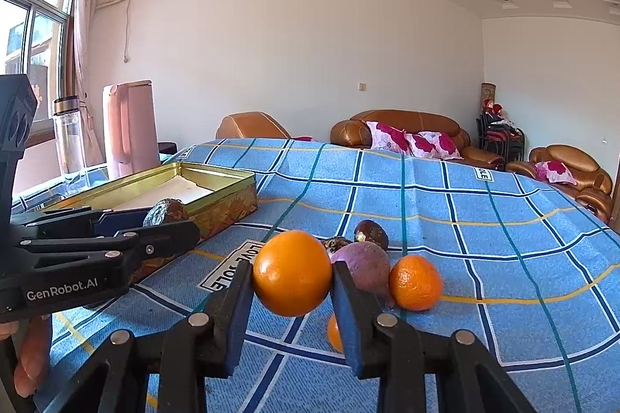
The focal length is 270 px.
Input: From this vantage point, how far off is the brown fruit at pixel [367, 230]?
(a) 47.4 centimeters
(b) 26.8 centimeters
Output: b
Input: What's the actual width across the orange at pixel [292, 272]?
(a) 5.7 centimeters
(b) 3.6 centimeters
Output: b
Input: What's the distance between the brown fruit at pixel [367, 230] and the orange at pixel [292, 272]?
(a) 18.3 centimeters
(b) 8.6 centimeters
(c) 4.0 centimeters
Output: a
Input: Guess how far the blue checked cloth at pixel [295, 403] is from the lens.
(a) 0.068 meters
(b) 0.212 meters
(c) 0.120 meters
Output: c
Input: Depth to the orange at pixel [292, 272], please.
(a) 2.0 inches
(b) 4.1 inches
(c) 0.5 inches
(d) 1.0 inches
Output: b
